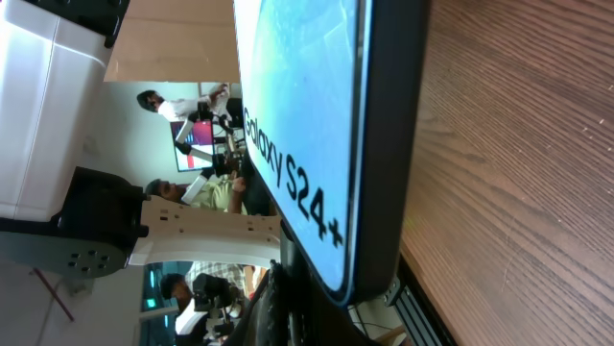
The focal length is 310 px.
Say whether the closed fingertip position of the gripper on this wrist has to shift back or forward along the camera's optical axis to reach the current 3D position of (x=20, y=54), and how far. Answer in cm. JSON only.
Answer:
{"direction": "forward", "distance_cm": 9.1}

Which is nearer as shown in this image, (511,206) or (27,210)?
(27,210)

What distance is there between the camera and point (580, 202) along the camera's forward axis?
229 mm

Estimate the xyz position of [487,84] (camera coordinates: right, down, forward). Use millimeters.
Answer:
(176, -83, 295)

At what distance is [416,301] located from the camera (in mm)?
407

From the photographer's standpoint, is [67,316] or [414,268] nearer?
[414,268]

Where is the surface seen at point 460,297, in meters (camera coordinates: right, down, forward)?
(0.177, 0.143, 0.351)

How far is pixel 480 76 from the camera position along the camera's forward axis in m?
0.303

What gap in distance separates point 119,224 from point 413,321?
377 millimetres

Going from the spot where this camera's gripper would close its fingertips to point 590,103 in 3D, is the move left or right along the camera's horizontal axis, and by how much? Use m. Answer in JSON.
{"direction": "right", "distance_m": 0.203}

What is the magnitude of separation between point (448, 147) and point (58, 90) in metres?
0.359

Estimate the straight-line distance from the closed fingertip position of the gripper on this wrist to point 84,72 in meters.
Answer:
0.206

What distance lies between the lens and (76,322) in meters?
3.531

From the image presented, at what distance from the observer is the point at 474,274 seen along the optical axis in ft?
1.079

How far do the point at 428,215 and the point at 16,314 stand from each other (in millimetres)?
4519

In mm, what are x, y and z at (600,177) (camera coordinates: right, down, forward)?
(208, 4, 217)

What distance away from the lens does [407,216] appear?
0.435 meters

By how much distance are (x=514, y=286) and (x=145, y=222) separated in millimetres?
365

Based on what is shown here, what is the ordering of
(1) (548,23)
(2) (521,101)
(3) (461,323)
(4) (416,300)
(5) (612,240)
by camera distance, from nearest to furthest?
1. (5) (612,240)
2. (1) (548,23)
3. (2) (521,101)
4. (3) (461,323)
5. (4) (416,300)

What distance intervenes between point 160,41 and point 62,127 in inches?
24.90

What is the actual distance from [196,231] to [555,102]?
358 mm

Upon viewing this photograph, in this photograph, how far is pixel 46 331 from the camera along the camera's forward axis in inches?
130.75

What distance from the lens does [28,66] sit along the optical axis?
191 mm

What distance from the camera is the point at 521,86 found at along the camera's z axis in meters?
0.264

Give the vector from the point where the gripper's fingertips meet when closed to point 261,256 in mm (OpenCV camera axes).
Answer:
(-54, 73, 303)

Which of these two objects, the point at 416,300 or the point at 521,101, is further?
the point at 416,300

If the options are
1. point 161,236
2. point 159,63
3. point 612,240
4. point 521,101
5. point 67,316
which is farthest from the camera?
point 67,316
